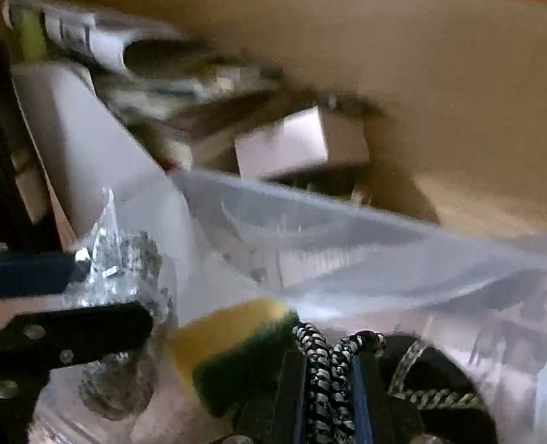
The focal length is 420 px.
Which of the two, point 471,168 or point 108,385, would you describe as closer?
point 108,385

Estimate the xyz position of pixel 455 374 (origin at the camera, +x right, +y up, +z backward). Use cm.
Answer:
(7.3, -6.1, -14.8)

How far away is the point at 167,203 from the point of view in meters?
0.276

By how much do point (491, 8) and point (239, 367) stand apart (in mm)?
252

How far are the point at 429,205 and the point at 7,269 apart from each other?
27.9cm

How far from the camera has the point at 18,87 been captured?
25.8 cm

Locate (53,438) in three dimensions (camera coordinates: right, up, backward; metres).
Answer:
(-0.121, -0.109, -0.177)

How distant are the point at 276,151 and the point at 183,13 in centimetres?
20.1

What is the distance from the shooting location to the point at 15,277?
145 millimetres

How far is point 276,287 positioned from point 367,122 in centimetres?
14.2

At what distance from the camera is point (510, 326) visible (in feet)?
0.686

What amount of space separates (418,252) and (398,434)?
142mm

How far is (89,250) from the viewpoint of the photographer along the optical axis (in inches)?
6.87

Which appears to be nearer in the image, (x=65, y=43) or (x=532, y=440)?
(x=532, y=440)

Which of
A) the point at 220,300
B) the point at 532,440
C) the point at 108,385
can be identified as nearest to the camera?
the point at 108,385

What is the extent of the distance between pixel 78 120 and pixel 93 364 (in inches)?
7.94

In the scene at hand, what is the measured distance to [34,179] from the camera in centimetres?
28.9

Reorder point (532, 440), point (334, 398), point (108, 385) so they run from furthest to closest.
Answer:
point (532, 440)
point (108, 385)
point (334, 398)

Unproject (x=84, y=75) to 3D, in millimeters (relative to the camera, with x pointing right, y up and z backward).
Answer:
(-138, 108, -267)

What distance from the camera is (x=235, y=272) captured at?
27.5 cm

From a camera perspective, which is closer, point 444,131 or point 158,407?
point 158,407

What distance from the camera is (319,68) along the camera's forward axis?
30.9 centimetres

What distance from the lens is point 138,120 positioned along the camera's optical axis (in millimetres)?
271
